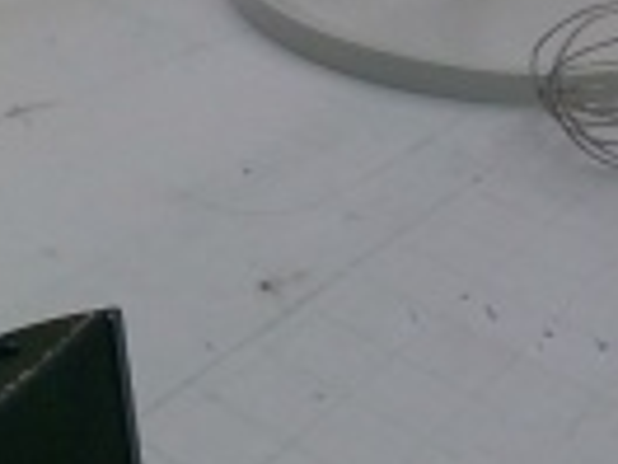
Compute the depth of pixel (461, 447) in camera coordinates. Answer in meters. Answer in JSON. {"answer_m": 0.228}
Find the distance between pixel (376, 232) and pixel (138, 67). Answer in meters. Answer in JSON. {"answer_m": 0.127}
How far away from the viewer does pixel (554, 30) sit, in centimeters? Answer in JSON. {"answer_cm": 41.3}
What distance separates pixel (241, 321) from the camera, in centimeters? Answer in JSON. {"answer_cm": 26.6}
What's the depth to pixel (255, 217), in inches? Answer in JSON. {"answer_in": 12.1}
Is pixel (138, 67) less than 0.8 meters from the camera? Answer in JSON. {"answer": true}
